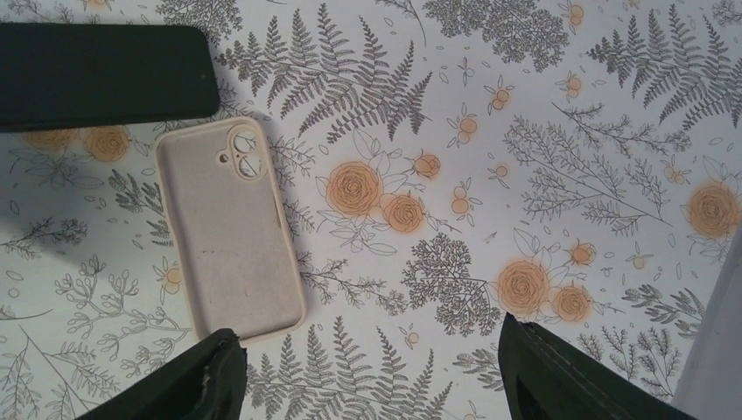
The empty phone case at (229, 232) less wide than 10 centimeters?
yes
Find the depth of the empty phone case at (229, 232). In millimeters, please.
262 millimeters
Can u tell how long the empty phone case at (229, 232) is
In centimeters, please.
15.3 centimeters
